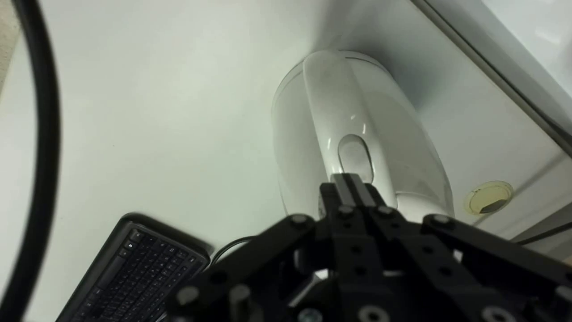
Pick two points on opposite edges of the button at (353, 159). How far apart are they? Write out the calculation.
Real size ≈ 1.7 cm
Edges: (340, 162), (370, 156)
Size in pixels = √((370 − 340)² + (162 − 156)²) = 31 px
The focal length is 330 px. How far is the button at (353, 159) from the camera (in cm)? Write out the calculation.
Distance from the camera = focal length × real size / size in pixels = 330 × 1.7 / 31 = 18.1 cm
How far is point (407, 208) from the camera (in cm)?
20.0
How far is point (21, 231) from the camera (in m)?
0.520
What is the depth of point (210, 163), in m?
0.458
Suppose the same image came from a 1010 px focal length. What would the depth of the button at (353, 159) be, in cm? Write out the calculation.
Distance from the camera = focal length × real size / size in pixels = 1010 × 1.7 / 31 = 55.4 cm
